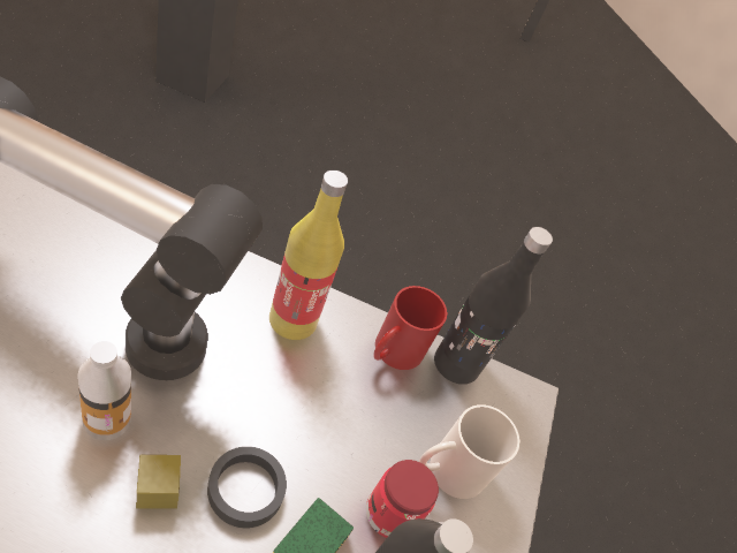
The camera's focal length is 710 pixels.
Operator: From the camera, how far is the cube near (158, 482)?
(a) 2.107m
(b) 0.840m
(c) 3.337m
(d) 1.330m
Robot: (b)
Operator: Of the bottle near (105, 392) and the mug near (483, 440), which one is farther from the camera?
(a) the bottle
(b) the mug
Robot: (b)
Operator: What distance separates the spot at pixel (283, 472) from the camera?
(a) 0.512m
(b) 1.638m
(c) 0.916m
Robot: (c)
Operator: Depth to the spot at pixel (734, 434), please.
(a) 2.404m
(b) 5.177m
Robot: (a)
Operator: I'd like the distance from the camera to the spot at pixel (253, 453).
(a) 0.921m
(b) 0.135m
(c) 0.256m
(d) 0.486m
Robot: (a)
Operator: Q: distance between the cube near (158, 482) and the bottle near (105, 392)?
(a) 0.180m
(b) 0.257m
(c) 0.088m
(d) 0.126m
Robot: (d)
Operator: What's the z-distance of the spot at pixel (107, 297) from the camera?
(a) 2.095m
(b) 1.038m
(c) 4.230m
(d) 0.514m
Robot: (b)
